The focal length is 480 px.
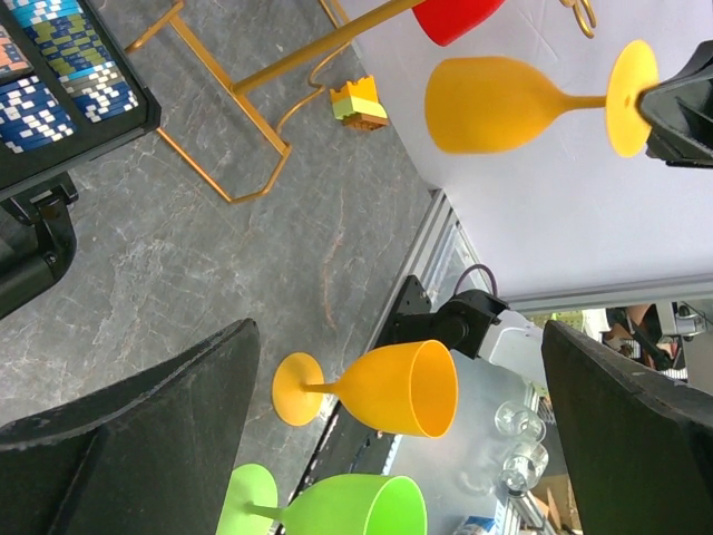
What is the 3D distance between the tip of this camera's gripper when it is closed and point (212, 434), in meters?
0.06

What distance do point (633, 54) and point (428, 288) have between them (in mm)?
501

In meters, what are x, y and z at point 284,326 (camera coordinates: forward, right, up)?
(0.515, -0.074, -0.061)

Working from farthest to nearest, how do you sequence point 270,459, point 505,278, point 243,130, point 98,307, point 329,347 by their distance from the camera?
point 505,278 → point 329,347 → point 243,130 → point 270,459 → point 98,307

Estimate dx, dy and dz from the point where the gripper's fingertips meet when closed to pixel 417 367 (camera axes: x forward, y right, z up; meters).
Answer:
(0.297, 0.043, -0.074)

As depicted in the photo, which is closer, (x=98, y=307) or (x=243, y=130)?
(x=98, y=307)

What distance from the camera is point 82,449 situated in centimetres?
7.1

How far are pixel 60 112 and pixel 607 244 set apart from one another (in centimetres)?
78.5

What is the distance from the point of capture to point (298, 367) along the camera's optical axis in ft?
1.70

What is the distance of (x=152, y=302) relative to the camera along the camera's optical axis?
406 millimetres

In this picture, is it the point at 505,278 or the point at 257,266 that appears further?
the point at 505,278

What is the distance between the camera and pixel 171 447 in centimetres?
9.5

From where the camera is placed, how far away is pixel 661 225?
732 mm

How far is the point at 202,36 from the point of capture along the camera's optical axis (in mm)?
484

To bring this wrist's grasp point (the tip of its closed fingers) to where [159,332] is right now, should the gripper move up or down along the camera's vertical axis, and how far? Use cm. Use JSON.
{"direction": "down", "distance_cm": 3.4}

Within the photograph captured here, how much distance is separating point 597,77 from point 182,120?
1.752 feet

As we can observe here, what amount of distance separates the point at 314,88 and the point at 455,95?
266 mm

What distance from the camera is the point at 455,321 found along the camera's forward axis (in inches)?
22.34

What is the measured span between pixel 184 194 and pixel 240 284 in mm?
97

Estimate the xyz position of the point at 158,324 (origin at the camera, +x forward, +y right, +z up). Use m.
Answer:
(0.408, -0.158, -0.046)

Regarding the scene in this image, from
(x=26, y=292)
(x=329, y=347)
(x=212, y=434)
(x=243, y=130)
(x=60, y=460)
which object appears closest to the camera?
(x=60, y=460)

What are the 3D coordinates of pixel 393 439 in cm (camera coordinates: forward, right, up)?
(62.9, 5.0, -22.6)

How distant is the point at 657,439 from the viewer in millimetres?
76

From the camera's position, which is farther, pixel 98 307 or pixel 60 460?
pixel 98 307

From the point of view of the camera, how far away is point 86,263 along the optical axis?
372 millimetres

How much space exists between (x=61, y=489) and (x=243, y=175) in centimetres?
45.7

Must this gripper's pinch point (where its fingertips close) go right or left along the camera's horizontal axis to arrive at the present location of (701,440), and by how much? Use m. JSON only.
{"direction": "right", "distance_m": 0.036}
